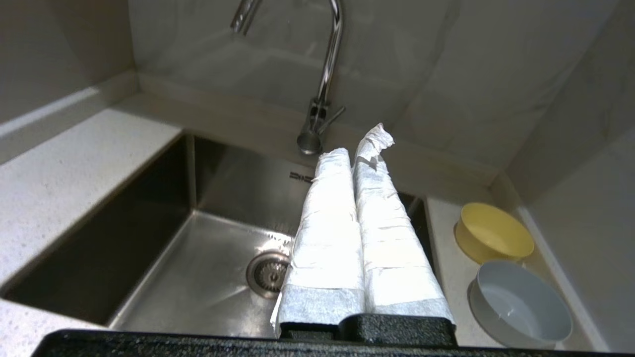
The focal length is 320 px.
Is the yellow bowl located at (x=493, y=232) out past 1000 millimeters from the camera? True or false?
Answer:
false
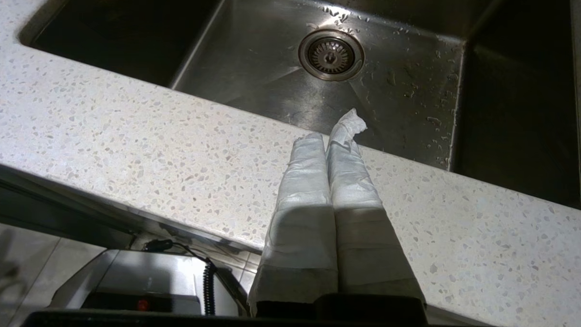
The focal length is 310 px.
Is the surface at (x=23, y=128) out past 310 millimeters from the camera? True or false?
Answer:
false
